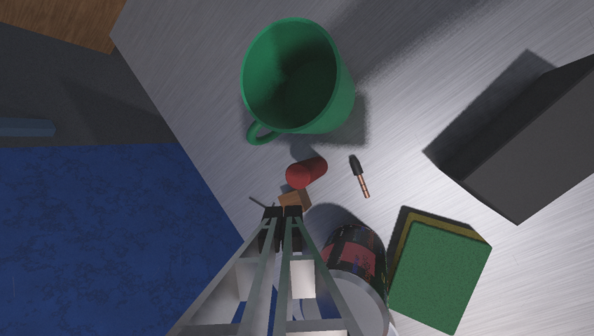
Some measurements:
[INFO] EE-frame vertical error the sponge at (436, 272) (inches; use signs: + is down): 3.8
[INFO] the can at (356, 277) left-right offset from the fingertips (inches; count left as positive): -2.2
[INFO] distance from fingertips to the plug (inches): 5.8
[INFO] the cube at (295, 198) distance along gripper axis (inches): 5.1
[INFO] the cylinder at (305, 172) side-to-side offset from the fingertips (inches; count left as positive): -0.7
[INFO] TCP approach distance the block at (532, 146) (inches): 1.1
